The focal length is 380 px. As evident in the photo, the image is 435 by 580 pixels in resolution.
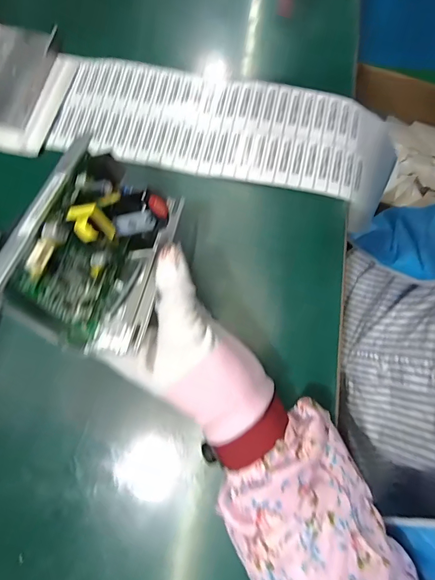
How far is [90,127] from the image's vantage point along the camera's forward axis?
1.199 feet

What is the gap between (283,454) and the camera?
0.24 meters

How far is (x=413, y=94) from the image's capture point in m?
0.90

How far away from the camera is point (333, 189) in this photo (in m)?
0.33

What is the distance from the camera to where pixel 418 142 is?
951mm

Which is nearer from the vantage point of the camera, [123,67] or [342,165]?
[342,165]

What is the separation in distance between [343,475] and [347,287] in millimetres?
278

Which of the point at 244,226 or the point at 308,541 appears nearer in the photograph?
the point at 308,541

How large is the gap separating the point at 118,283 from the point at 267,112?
0.23 metres

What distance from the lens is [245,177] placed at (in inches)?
13.48

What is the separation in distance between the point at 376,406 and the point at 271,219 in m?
0.20

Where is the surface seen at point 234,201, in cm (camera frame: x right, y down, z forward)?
(1.6, -8.1, 33.9)

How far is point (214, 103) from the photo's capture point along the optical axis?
0.36m

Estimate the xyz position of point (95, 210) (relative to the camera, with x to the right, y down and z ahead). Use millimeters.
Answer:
(-71, -48, 225)

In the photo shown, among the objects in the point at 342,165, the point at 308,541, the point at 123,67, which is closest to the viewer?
the point at 308,541

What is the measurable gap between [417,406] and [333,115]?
269 millimetres

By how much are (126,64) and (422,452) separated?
0.44 metres

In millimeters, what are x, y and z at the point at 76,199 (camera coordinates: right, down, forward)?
(-89, -59, 244)

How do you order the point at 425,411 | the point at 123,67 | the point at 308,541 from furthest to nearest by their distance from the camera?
1. the point at 123,67
2. the point at 425,411
3. the point at 308,541

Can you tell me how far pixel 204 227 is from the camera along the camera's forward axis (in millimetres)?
336

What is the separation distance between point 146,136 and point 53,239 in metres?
0.19

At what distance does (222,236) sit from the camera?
1.100 ft

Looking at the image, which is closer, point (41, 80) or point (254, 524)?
point (254, 524)
